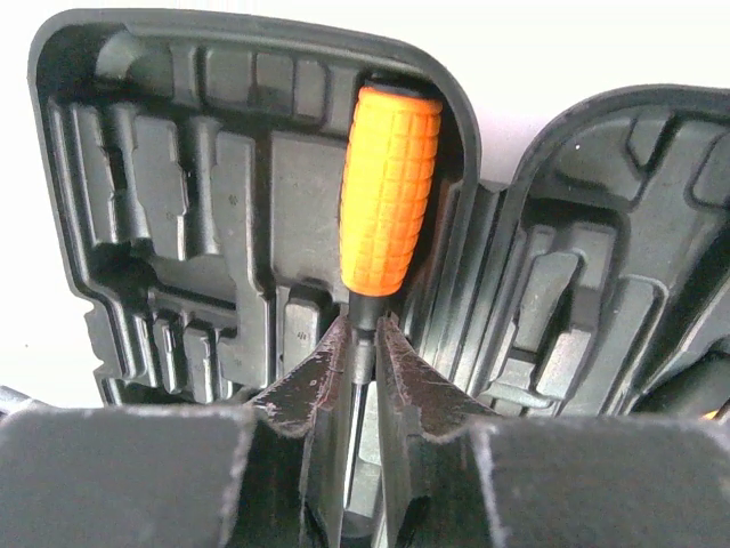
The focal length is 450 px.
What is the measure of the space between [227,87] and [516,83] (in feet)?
0.315

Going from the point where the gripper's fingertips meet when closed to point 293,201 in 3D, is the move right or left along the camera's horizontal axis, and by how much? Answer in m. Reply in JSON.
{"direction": "left", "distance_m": 0.029}

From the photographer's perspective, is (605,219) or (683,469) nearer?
(683,469)

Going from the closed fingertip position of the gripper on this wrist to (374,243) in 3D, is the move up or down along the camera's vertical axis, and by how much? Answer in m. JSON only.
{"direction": "up", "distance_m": 0.023}

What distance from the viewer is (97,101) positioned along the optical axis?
0.490 ft

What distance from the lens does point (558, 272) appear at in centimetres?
13.9

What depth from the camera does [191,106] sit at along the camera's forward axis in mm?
150

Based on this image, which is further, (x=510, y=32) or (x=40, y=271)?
(x=40, y=271)

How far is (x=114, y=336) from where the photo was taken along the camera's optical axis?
18.7cm

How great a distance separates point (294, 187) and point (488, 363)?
9.1 centimetres

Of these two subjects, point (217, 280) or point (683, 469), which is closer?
point (683, 469)

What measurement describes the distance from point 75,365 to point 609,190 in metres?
0.295

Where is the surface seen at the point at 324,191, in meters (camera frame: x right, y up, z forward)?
(-0.020, 0.025, 0.151)

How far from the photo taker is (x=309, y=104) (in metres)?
0.146

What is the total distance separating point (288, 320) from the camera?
167 millimetres

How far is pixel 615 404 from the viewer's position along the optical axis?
17.0cm

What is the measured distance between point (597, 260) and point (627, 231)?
1.6cm

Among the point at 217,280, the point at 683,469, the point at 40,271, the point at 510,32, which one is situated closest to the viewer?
the point at 683,469

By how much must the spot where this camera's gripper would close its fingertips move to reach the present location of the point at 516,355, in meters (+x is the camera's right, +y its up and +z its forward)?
(0.050, -0.016, 0.005)

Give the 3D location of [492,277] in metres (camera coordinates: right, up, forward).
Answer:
(0.033, -0.004, 0.131)

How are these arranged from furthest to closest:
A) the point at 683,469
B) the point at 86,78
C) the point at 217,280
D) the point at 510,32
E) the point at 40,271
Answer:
the point at 40,271 → the point at 217,280 → the point at 86,78 → the point at 510,32 → the point at 683,469

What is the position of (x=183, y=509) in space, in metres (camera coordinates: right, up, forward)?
(-0.013, -0.015, 0.026)

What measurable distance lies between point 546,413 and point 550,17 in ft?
0.472

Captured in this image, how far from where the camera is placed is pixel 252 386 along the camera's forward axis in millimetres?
189

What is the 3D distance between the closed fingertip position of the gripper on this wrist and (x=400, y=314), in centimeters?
1.1

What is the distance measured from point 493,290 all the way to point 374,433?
9.0 cm

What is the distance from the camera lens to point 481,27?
0.418 feet
